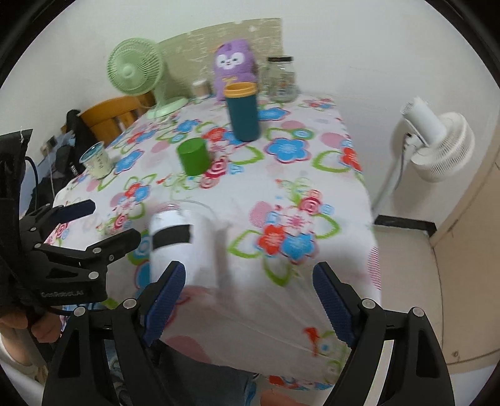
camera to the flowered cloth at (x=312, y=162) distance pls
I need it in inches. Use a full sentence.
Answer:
The distance between the lens and the flowered cloth at (x=312, y=162) is 11.4 inches.
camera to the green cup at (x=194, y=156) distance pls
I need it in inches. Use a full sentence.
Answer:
The distance between the lens and the green cup at (x=194, y=156) is 11.1 inches.
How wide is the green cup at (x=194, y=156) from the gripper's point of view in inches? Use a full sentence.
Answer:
To fit around the green cup at (x=194, y=156), the fingers should spread 1.9 inches.
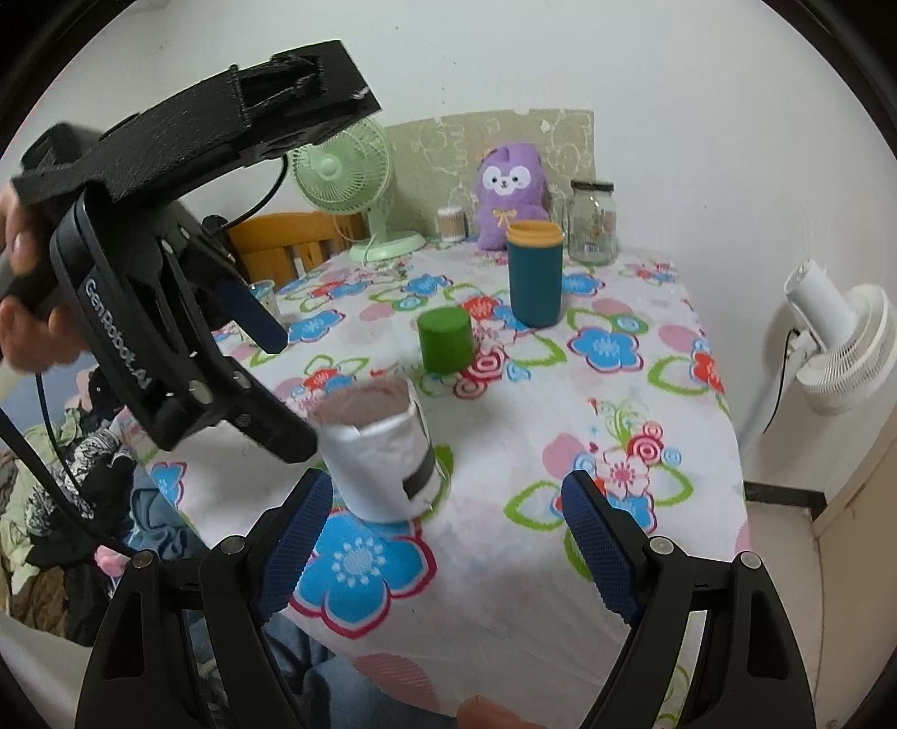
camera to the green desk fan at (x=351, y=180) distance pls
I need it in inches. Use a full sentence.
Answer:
The distance between the lens and the green desk fan at (x=351, y=180) is 21.0 inches.
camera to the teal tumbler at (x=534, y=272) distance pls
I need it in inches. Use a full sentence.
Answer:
The distance between the lens and the teal tumbler at (x=534, y=272) is 13.0 inches.
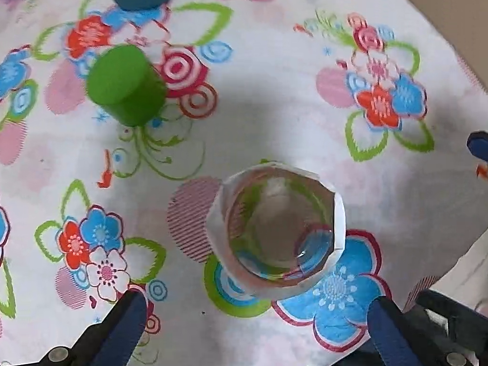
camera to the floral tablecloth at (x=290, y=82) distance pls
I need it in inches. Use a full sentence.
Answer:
The distance between the lens and the floral tablecloth at (x=290, y=82) is 8.1 inches.
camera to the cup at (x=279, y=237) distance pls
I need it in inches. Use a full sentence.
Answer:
The distance between the lens and the cup at (x=279, y=237) is 5.3 inches.
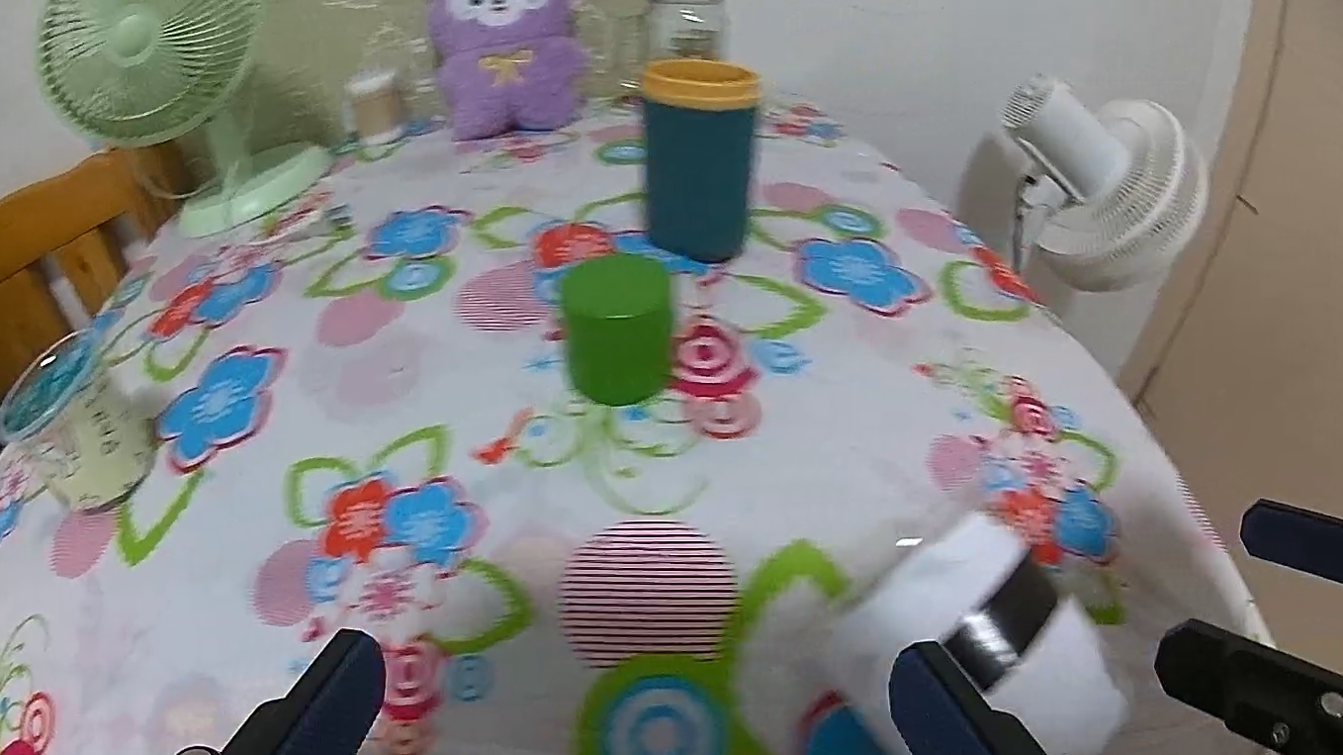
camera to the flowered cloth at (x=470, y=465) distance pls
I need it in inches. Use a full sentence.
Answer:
The distance between the lens and the flowered cloth at (x=470, y=465) is 9.4 inches.
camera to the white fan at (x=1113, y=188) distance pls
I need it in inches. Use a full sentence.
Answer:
The distance between the lens and the white fan at (x=1113, y=188) is 19.5 inches.
